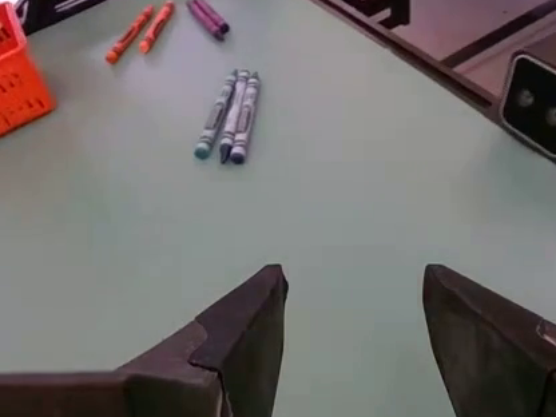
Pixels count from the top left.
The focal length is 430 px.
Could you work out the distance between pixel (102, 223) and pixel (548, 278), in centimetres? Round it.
25

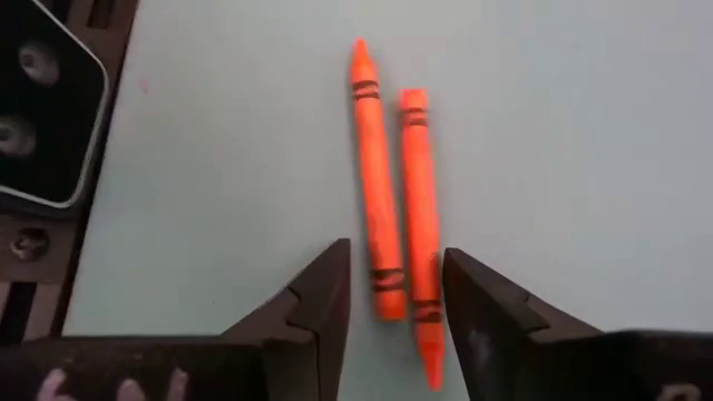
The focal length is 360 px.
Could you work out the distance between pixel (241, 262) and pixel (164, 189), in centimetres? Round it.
3

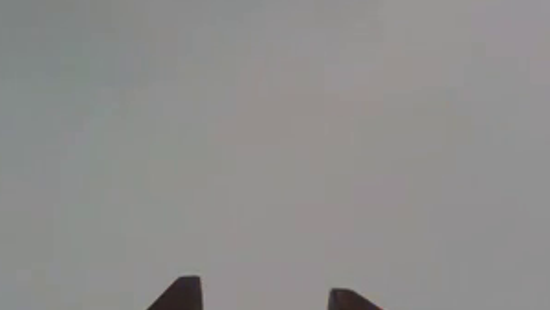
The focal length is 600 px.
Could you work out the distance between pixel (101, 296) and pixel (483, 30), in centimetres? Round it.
32

